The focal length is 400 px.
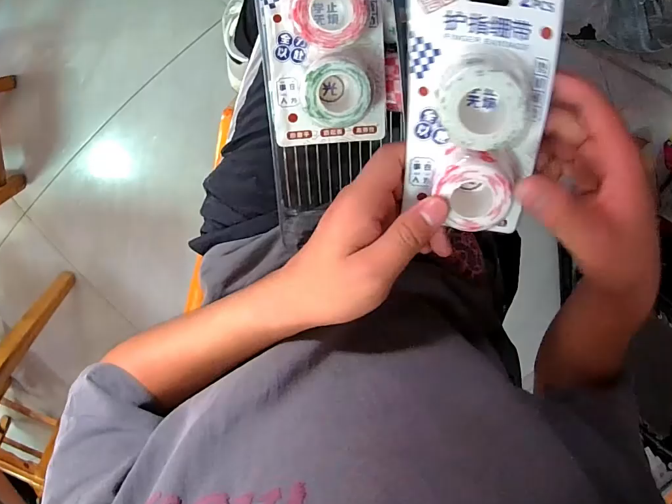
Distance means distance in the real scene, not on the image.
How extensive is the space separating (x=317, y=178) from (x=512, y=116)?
0.216 metres

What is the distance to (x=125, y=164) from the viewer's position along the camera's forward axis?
0.856m

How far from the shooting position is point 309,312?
257 millimetres

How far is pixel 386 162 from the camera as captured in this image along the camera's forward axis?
24.1cm

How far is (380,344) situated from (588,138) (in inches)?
8.13

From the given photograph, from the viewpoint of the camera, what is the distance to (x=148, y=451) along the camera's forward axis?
0.776 feet

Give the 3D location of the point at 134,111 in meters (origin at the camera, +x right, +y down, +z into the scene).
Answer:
(-0.466, -0.329, 0.812)

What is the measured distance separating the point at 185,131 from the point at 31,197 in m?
0.501

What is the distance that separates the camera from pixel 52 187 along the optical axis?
0.859 m

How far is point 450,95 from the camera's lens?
190 mm

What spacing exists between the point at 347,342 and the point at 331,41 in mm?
216

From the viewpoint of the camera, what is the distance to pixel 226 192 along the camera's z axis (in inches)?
15.58

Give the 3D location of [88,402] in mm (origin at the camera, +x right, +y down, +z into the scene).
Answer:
(-192, 126, 261)

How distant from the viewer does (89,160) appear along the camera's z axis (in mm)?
843

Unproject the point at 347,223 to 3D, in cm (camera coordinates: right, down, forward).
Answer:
(0.7, -1.7, 23.7)

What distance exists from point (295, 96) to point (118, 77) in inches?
29.68

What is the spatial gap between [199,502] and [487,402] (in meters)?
0.197

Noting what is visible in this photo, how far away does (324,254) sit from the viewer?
9.68 inches
